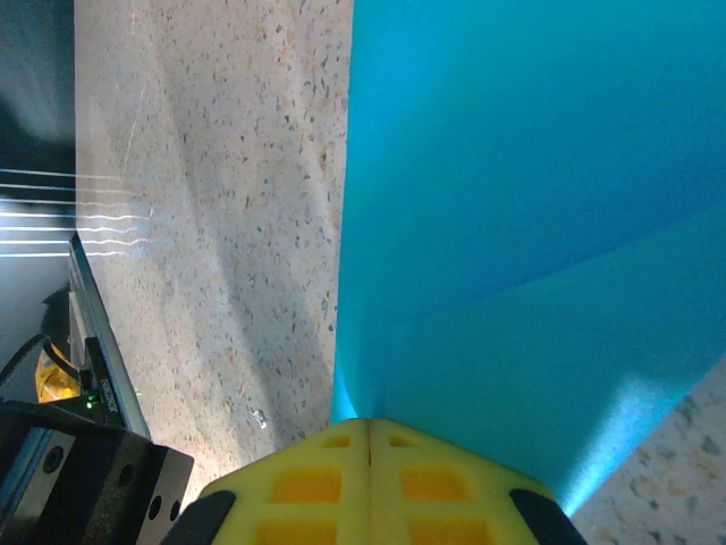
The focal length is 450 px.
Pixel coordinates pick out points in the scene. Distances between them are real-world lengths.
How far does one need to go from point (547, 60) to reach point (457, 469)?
6.4cm

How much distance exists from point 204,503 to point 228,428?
12.2 centimetres

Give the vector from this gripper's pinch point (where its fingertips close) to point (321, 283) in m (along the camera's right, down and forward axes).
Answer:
(-0.013, -0.033, 0.025)

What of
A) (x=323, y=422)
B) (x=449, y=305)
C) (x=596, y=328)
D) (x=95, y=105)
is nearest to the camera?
(x=596, y=328)

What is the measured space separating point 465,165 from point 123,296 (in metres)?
0.322

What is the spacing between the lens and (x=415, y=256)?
87 mm

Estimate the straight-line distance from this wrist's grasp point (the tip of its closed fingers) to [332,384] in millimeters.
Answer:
26

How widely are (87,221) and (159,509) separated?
415 mm

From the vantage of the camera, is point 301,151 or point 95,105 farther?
point 95,105

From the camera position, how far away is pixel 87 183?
1.447 ft

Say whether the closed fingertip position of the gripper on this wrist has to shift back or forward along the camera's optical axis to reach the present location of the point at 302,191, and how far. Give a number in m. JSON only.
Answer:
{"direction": "forward", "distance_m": 0.030}

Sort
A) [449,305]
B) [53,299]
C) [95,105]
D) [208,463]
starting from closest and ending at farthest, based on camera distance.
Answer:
[449,305]
[208,463]
[95,105]
[53,299]

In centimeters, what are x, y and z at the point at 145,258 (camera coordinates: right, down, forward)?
(-13.3, -1.1, 26.8)

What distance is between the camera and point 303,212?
0.404ft

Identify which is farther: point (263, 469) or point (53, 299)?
point (53, 299)

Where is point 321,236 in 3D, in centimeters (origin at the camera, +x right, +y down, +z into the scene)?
(-1.1, -1.1, 11.7)

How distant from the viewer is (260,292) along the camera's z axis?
0.147 m

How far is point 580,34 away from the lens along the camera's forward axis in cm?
6.0

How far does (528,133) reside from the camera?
6.8 cm

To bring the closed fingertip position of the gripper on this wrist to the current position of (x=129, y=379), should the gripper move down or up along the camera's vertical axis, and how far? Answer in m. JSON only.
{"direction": "down", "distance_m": 0.043}

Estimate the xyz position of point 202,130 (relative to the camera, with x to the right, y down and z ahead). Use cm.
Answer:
(-6.6, -6.0, 18.0)

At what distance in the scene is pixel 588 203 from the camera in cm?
6.1

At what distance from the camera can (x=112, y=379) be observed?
390 millimetres

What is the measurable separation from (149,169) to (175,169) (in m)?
0.050

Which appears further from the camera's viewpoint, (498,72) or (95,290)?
(95,290)

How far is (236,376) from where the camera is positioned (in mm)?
167
